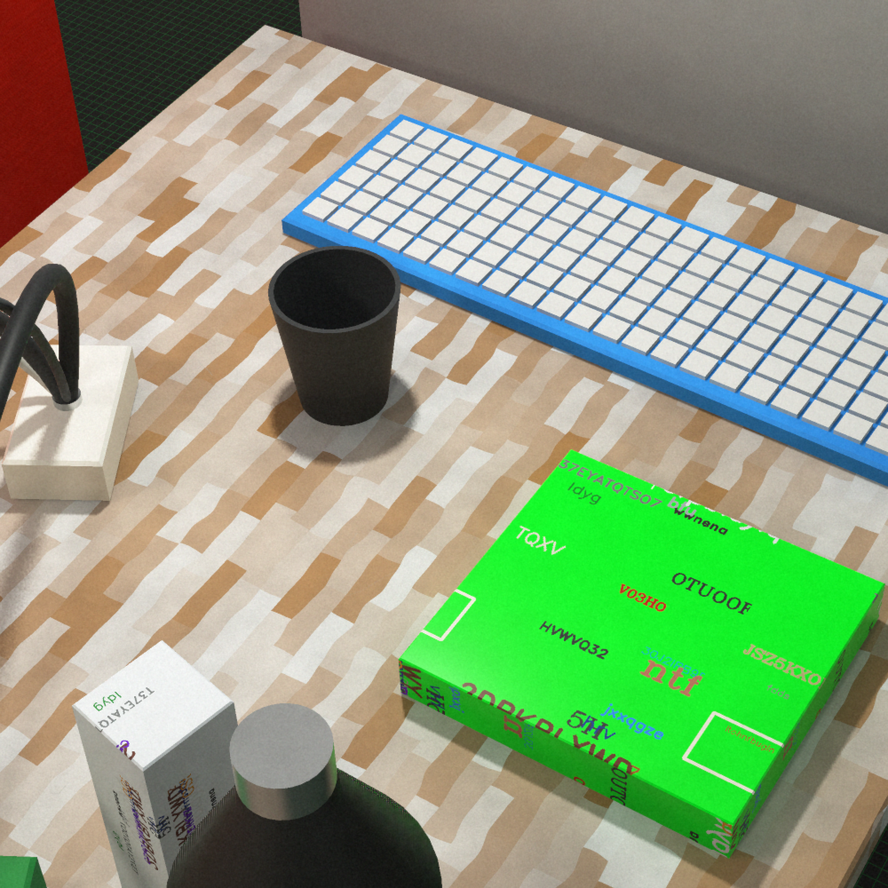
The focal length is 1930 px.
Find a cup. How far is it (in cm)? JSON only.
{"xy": [340, 358], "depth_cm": 104.0}
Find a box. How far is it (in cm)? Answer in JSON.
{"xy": [645, 647], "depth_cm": 93.5}
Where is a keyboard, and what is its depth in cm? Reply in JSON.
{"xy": [620, 287], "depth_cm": 113.9}
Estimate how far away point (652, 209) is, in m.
1.194
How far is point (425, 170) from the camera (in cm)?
122.6
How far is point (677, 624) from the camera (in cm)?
94.5
